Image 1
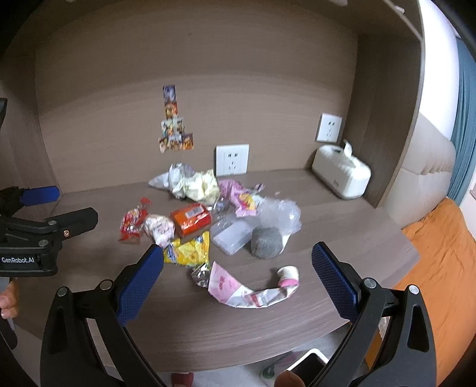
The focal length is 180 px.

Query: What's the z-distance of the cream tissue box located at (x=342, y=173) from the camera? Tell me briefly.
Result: Around 0.414 metres.
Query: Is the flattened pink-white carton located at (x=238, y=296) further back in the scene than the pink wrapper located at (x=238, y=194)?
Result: No.
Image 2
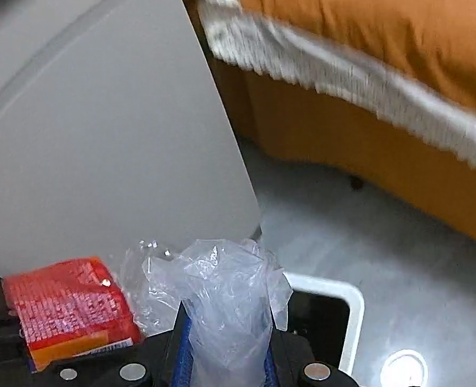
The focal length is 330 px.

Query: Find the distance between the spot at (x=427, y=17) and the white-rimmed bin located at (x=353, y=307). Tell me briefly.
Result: Best guess: 0.383 metres.
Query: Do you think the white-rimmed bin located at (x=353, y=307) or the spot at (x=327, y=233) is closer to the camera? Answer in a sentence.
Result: I'd say the white-rimmed bin located at (x=353, y=307).
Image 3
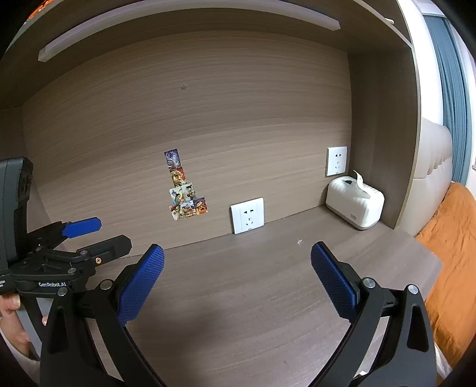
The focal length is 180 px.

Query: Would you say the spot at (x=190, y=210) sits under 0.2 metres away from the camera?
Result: No.
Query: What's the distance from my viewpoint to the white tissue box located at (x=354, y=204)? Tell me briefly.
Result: Roughly 0.411 metres from the viewpoint.
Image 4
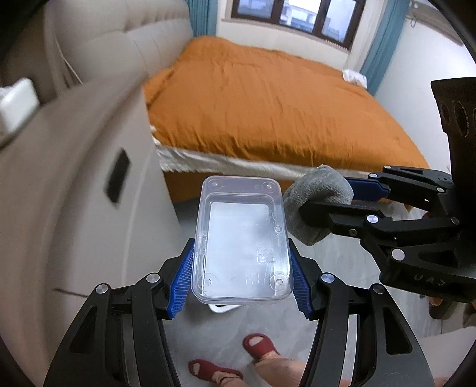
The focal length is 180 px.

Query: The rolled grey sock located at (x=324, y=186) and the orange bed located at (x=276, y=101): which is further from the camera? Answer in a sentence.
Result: The more distant is the orange bed.
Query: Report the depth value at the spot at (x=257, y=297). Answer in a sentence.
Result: I'd say 0.091 metres.
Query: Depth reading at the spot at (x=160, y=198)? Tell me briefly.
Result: About 0.445 metres.
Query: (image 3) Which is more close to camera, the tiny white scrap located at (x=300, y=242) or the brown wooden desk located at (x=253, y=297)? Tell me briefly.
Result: Looks like the brown wooden desk.
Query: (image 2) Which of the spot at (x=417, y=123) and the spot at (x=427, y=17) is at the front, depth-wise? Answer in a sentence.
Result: The spot at (x=427, y=17) is closest.
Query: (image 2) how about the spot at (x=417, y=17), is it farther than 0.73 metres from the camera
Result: No.
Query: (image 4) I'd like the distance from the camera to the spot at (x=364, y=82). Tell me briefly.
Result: Approximately 1.318 metres.
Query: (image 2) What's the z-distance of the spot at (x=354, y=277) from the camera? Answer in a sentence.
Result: The spot at (x=354, y=277) sits about 0.686 metres away.
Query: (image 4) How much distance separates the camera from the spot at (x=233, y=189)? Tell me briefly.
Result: Somewhere near 0.130 metres.
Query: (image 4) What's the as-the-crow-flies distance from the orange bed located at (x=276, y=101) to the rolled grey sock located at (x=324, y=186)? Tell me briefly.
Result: roughly 0.779 metres
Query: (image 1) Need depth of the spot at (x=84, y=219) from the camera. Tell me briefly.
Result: Close to 0.104 metres.
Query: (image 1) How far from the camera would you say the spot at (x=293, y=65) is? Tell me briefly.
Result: Approximately 0.349 metres.
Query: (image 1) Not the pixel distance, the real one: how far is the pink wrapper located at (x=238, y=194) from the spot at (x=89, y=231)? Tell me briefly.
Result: roughly 0.334 metres
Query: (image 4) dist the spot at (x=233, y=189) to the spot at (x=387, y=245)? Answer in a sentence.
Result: The distance is about 0.106 metres.
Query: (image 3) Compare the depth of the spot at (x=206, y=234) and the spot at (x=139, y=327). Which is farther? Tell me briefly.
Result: The spot at (x=206, y=234), by depth.
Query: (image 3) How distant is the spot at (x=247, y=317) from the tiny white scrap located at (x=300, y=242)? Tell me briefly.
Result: roughly 0.226 metres
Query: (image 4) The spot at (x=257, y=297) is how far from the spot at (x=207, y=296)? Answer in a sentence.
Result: It comes to 0.027 metres.
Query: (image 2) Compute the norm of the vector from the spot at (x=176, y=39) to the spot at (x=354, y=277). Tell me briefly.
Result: Straight line: 0.602 metres.
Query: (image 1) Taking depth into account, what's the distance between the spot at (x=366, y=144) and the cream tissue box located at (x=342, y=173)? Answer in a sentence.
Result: My estimate is 0.134 metres.
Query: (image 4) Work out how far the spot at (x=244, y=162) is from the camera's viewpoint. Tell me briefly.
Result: 0.627 metres from the camera.
